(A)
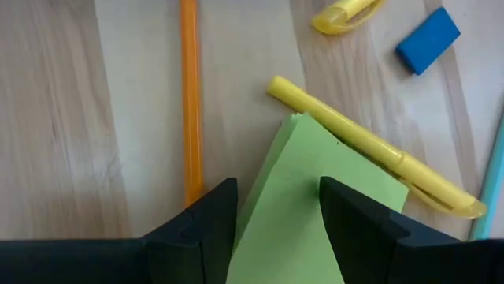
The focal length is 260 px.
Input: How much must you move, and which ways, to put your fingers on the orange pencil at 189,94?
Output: 3.8 centimeters left, 3.8 centimeters up, 1.2 centimeters forward.
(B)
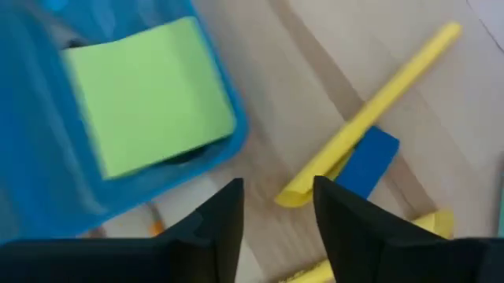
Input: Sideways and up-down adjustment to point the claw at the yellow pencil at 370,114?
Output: 5.5 centimeters right, 2.2 centimeters up.
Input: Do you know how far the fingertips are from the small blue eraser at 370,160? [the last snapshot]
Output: 6.5 centimeters.
